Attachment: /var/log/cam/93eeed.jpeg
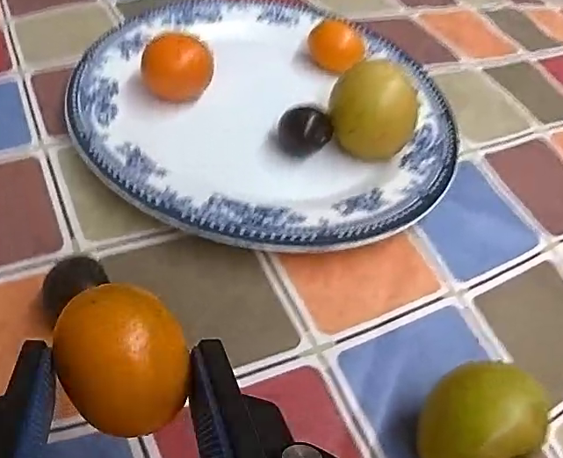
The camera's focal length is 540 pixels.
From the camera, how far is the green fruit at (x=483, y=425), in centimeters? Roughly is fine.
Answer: 16 cm
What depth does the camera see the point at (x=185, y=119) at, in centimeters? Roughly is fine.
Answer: 28 cm
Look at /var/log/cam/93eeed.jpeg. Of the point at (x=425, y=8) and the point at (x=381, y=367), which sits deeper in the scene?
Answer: the point at (x=425, y=8)
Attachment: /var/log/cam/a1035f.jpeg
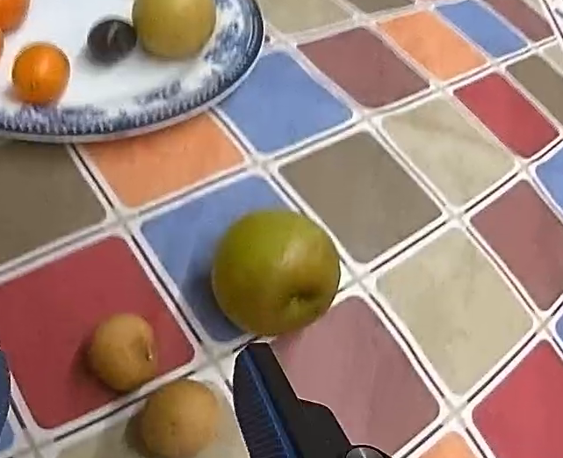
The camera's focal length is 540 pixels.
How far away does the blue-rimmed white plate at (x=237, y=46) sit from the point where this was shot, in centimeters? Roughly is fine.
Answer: 30 cm
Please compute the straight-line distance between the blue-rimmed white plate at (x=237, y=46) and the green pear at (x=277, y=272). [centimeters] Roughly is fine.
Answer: 16 cm
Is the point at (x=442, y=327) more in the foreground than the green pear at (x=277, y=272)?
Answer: no
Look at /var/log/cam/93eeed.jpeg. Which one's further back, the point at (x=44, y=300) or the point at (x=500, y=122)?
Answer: the point at (x=500, y=122)
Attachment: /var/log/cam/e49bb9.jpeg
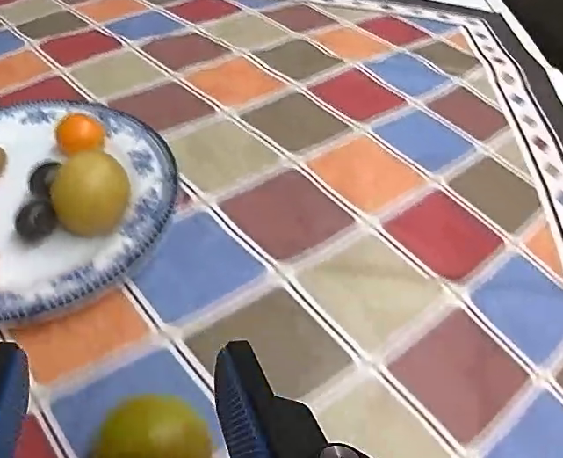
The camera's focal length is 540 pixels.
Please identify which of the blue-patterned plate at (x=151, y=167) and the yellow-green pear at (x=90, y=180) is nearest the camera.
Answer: the yellow-green pear
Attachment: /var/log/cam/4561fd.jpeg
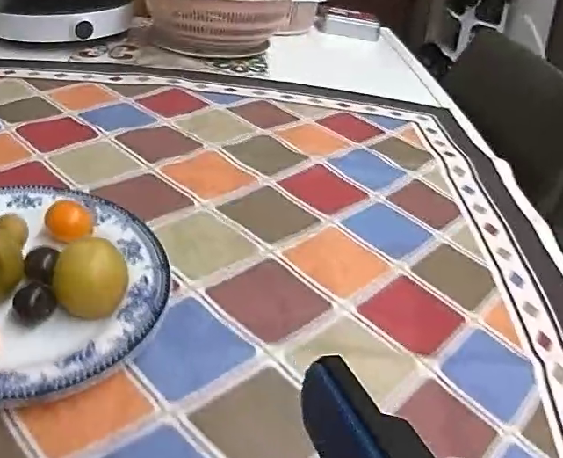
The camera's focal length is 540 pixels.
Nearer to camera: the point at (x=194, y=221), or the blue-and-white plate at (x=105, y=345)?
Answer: the blue-and-white plate at (x=105, y=345)
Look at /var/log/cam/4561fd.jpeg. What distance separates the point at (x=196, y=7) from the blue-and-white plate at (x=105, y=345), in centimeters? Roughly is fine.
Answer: 53 cm
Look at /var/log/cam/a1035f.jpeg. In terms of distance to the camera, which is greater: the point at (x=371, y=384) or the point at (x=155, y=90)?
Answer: the point at (x=155, y=90)
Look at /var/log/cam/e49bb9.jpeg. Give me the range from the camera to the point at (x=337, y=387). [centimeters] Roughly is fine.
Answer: 27 cm
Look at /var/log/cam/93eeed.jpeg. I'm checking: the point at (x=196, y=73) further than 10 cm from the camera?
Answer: yes
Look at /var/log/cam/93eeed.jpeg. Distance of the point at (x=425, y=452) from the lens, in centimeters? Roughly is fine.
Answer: 17 cm
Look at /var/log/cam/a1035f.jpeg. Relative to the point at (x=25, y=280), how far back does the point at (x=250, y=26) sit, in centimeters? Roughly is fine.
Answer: 10 cm
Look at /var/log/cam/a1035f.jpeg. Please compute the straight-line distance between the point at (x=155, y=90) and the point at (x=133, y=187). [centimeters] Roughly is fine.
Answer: 6 cm
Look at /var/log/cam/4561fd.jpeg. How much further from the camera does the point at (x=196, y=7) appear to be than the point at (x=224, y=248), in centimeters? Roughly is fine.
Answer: 27 cm
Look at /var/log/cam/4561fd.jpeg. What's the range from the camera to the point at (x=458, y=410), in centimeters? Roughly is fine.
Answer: 32 cm
